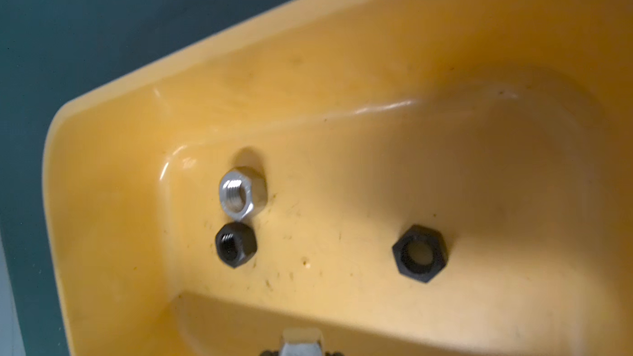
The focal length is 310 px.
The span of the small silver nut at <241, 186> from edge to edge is 1.0 in.
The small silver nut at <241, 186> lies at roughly 6.1 in from the camera.
